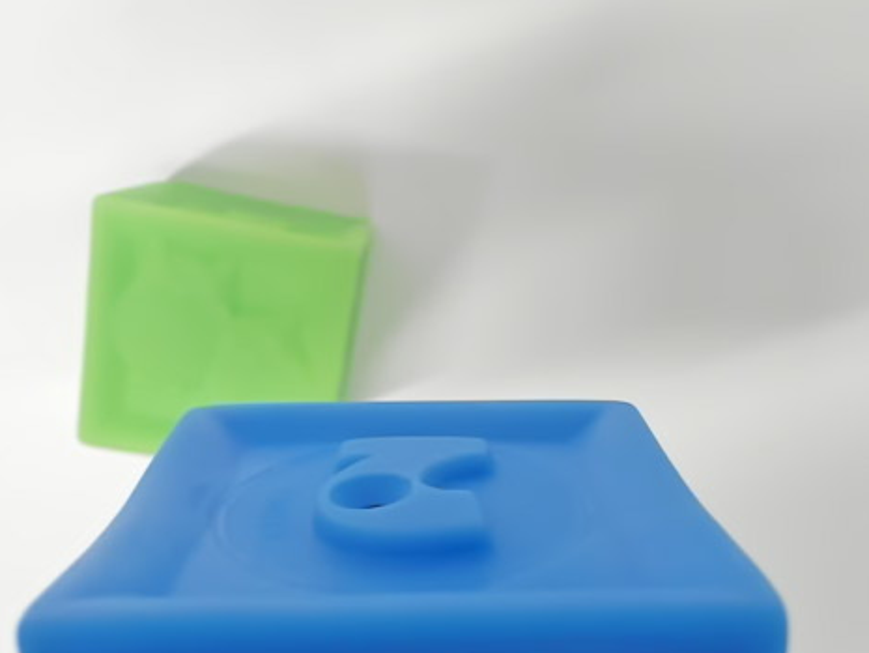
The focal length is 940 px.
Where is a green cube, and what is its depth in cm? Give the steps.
Location: (225, 296)
Edges: (89, 312), (354, 329)
Apparent size = sqrt((354 - 89)^2 + (329 - 312)^2) = 266 px
Physical size ≈ 5.6 cm
Depth = focal length * physical size / apparent size = 940 * 5.6 / 266 = 19.8 cm
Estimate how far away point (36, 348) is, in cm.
25.4
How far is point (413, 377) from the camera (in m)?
0.255
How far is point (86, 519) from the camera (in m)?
0.268
